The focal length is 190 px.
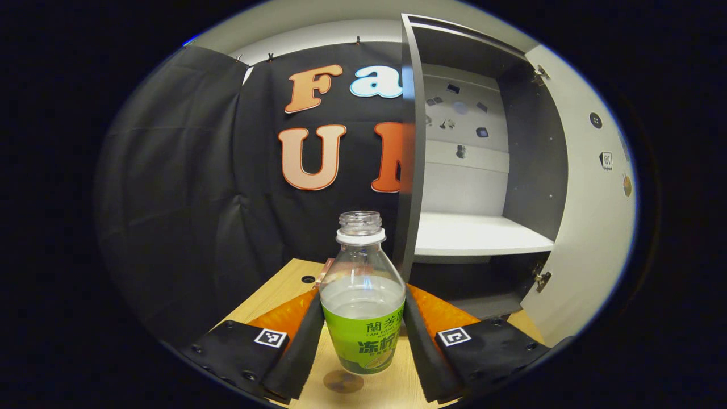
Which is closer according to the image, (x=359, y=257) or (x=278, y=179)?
(x=359, y=257)

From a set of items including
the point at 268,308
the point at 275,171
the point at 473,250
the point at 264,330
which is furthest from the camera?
the point at 275,171

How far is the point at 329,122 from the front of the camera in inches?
27.14

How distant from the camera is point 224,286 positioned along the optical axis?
61.7 centimetres

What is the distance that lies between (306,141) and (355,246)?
750mm

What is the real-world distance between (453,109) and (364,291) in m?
0.628

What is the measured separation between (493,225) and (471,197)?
0.151 m

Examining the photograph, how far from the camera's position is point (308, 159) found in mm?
745

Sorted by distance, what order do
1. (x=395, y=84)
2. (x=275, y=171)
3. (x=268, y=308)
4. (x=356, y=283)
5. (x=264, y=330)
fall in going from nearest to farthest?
(x=264, y=330), (x=356, y=283), (x=268, y=308), (x=395, y=84), (x=275, y=171)

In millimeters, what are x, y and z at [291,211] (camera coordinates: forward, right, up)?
(827, -344, -27)

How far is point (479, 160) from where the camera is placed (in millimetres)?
477

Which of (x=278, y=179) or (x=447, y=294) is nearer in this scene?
(x=447, y=294)

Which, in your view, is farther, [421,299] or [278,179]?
[278,179]

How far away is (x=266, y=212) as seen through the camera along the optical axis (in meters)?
0.870

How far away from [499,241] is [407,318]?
11.52 inches

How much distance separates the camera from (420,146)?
0.750 ft

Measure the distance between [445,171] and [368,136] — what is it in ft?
1.128

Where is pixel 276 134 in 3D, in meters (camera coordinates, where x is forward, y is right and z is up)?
(0.749, -0.419, 0.399)

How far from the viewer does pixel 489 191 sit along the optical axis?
492 millimetres

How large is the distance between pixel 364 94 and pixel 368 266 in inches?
31.03

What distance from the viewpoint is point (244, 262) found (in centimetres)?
78.8

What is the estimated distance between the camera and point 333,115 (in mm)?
680

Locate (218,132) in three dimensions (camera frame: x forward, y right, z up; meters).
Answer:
(0.616, -0.712, 0.417)
